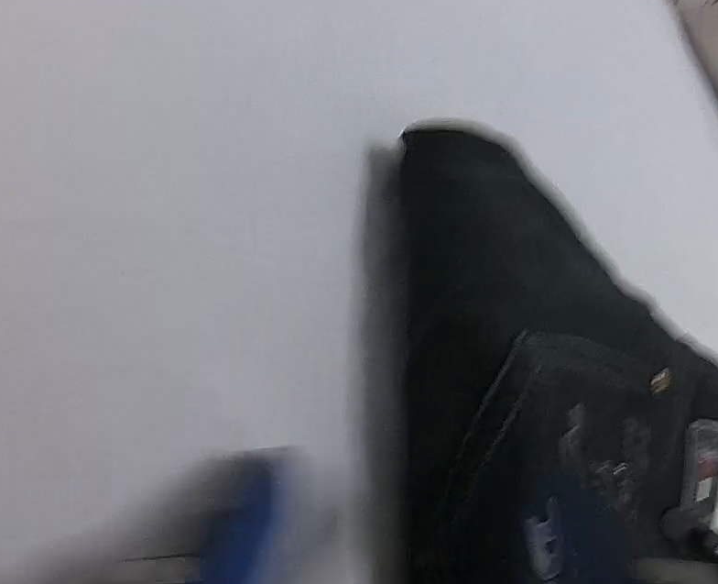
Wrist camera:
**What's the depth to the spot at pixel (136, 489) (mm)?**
Depth: 102 mm.

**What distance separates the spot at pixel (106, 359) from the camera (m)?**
0.104 m from the camera.

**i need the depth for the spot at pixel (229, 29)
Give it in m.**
I'd estimate 0.143 m.

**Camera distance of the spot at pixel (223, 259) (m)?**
I'd estimate 0.129 m.

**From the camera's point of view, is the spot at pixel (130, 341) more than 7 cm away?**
yes

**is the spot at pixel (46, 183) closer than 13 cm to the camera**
yes

